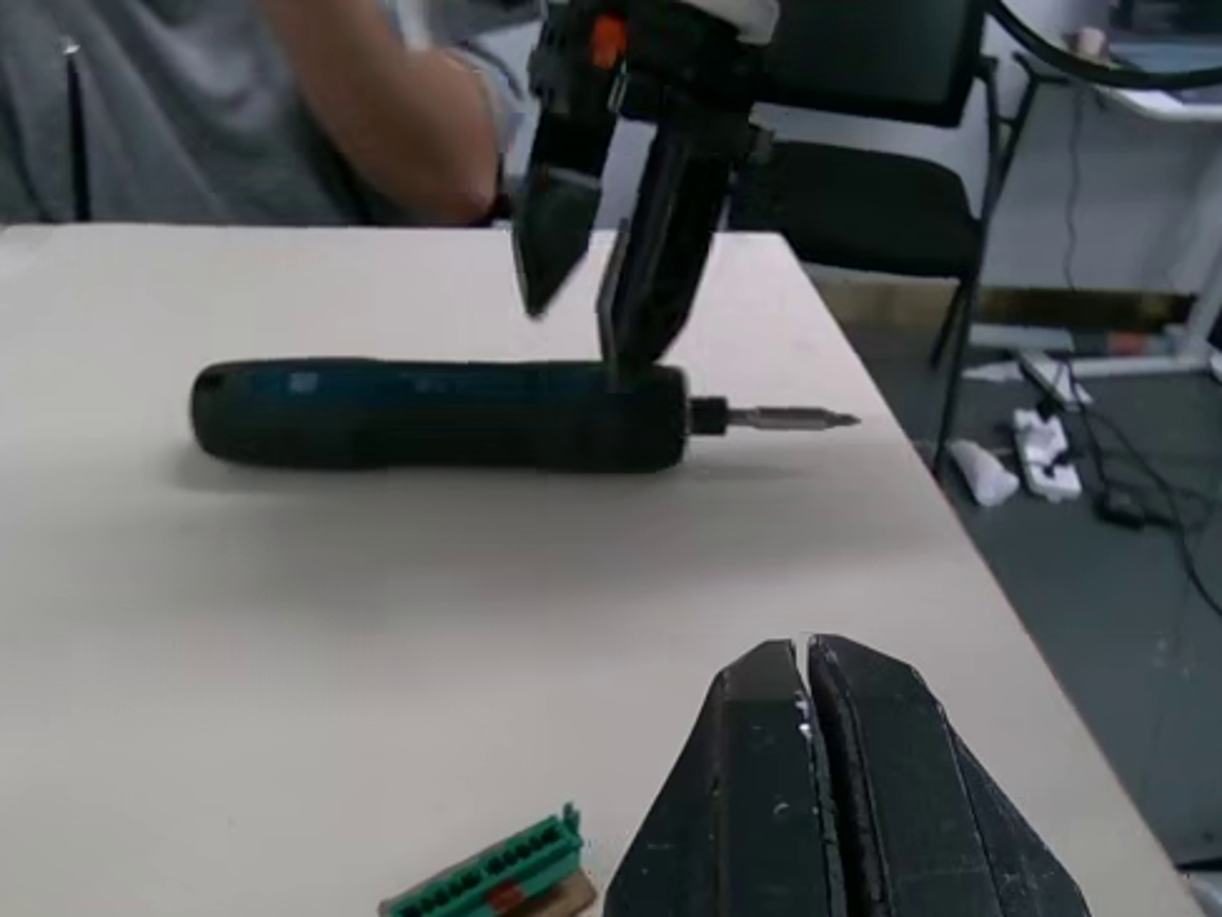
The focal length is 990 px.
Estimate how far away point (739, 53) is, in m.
0.271
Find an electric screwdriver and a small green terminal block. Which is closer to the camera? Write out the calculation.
Electric screwdriver: at (261, 412), depth ≈ 34.3 cm
Small green terminal block: at (462, 900), depth ≈ 21.2 cm
Comparison: 21.2 < 34.3
Closer: small green terminal block
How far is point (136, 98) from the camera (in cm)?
61.0
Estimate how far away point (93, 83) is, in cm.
59.6
